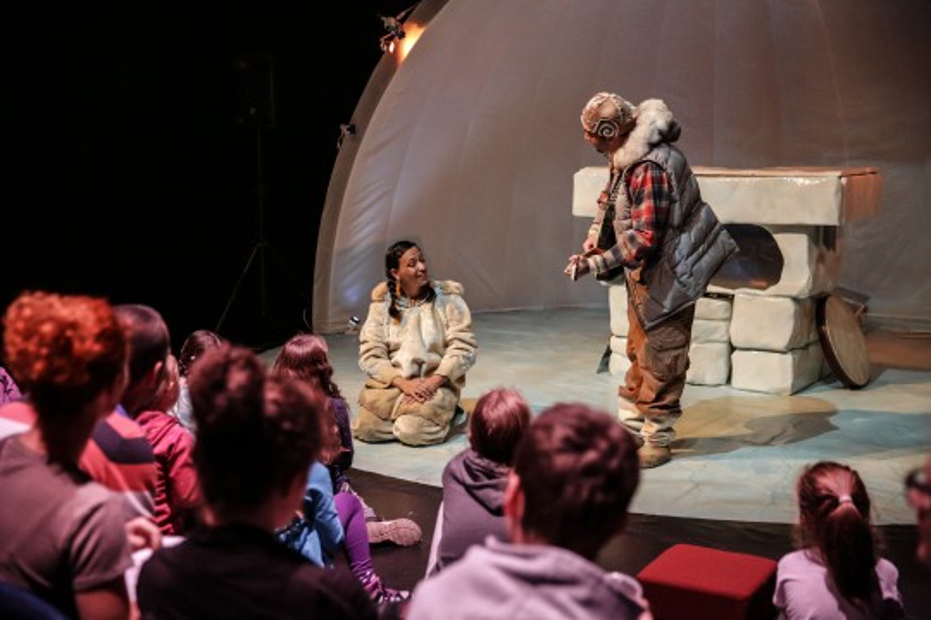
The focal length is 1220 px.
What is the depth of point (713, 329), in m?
6.902
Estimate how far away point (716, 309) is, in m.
6.891
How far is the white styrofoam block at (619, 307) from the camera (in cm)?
711.3
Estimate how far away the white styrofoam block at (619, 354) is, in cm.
719.9
